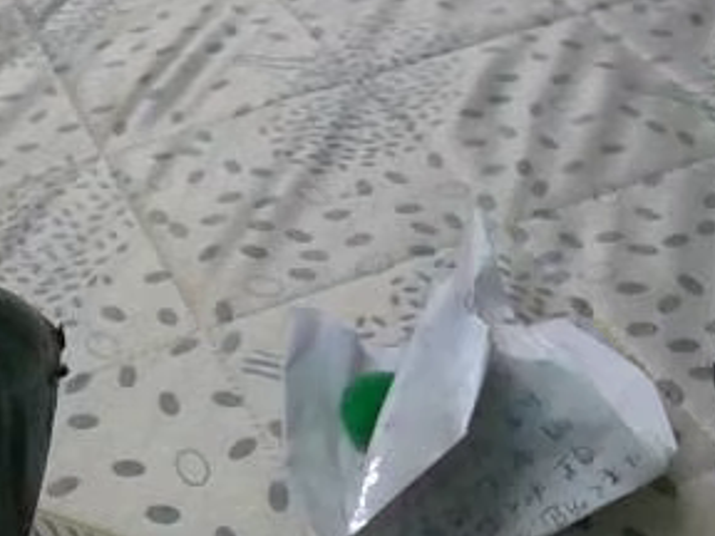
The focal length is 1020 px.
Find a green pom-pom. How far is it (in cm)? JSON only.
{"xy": [356, 395], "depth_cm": 25.7}
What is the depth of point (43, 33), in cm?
44.3
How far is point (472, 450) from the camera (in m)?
0.231
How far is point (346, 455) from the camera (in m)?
0.252
